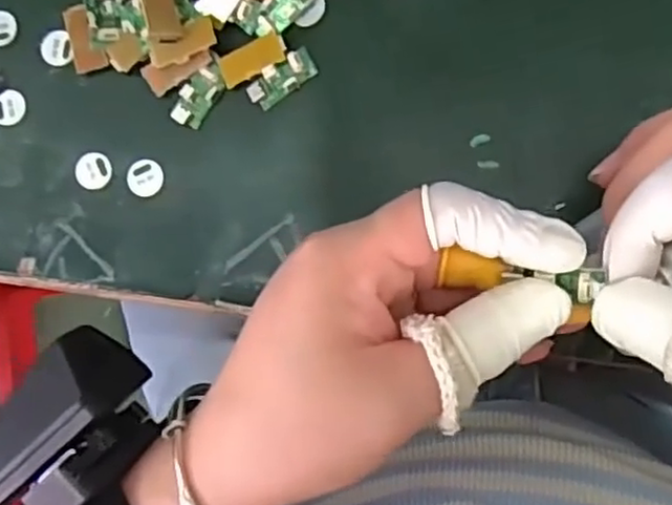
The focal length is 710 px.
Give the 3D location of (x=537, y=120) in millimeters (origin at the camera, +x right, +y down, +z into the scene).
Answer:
(89, -58, 304)

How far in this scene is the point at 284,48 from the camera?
12.54 inches

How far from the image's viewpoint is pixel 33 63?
351 mm

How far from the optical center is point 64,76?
0.348 meters

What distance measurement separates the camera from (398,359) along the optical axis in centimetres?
20.8

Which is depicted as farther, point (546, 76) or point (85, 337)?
point (546, 76)

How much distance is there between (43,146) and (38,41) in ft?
0.168

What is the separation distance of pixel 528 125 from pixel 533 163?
17mm

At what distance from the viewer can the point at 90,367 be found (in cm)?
22.6

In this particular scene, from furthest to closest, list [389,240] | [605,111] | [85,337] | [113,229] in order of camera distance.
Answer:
[113,229], [605,111], [85,337], [389,240]

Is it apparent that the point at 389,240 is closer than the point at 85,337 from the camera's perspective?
Yes

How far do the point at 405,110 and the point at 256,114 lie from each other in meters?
0.068

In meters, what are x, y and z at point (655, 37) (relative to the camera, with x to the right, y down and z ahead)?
(0.142, -0.095, 0.300)

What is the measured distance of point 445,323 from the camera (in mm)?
208

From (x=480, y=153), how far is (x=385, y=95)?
0.164 feet

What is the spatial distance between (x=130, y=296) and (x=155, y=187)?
0.051m

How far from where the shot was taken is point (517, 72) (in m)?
0.306

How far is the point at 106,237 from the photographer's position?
0.336m

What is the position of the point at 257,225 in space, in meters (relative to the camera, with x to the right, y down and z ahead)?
(-0.035, -0.012, 0.321)

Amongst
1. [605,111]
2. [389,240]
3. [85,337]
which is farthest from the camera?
[605,111]

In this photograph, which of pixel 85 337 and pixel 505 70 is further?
pixel 505 70

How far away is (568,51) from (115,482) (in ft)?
0.811

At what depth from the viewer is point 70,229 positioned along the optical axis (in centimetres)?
34.0
